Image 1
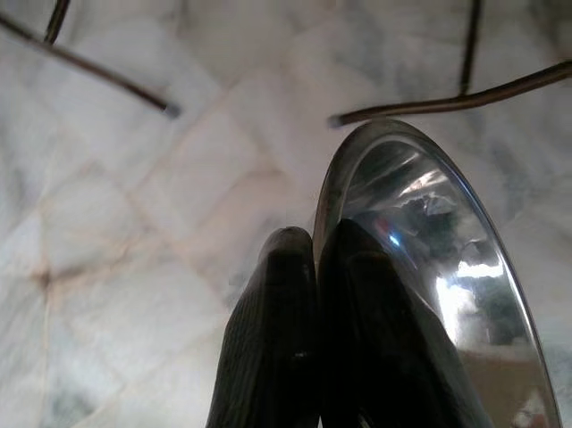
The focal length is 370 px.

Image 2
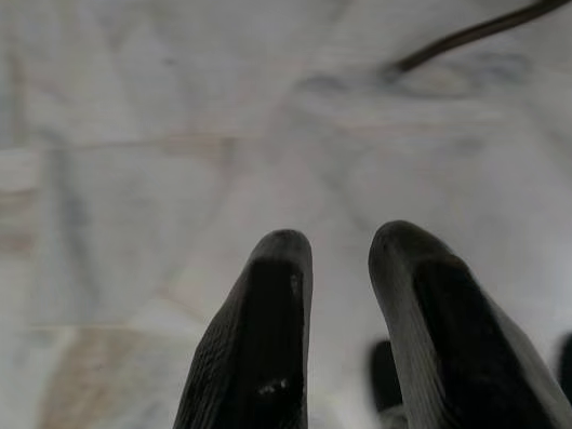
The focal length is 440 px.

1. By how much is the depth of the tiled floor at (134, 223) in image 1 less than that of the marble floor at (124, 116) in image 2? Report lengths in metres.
0.128 meters
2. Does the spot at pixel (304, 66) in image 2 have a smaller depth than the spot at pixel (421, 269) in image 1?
no
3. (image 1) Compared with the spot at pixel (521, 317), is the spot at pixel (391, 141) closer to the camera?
yes
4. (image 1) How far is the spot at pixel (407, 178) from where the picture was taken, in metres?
0.159 meters
